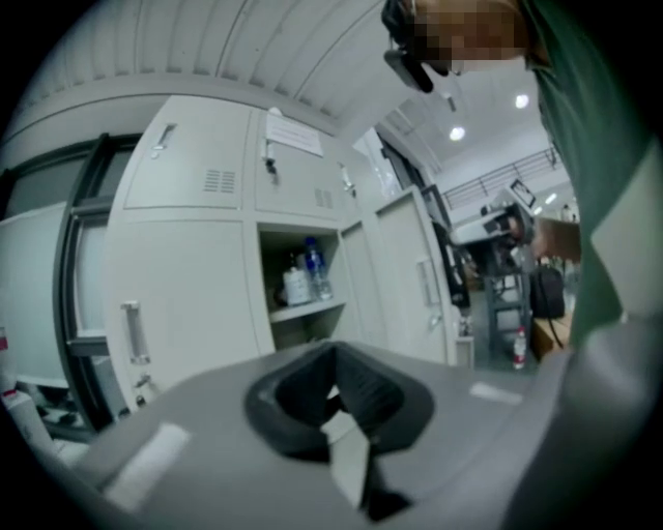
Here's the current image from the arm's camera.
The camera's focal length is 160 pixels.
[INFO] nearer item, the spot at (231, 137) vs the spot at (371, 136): the spot at (231, 137)
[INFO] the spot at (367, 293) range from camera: 17 inches
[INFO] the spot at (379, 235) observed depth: 14 inches
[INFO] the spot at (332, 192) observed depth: 19 inches
